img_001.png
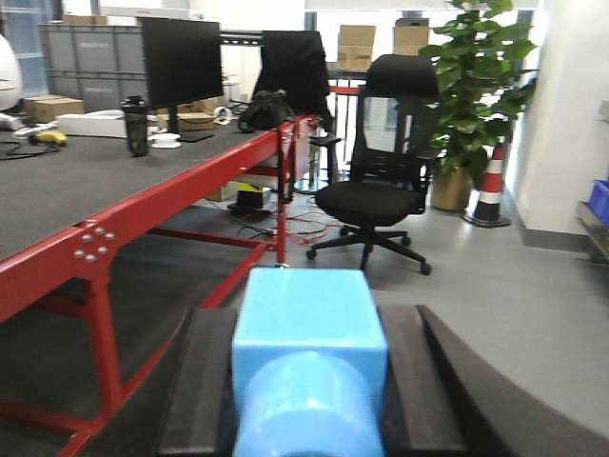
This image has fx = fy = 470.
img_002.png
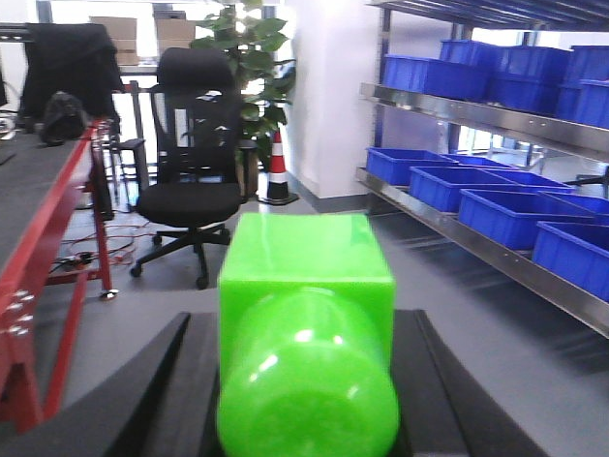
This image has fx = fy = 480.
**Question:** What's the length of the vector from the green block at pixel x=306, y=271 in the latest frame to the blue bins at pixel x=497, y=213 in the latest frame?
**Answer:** I get 2.02 metres.

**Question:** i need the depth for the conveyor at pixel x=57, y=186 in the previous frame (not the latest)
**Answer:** It's roughly 1.34 metres from the lens.

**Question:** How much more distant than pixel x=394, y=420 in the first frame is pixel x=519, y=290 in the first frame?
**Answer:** About 2.19 metres further away.

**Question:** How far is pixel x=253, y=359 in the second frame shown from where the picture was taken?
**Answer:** Around 0.08 metres.

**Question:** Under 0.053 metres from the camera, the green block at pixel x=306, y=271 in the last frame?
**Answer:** No.

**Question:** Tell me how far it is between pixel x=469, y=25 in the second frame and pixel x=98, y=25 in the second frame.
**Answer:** Just about 2.07 metres.

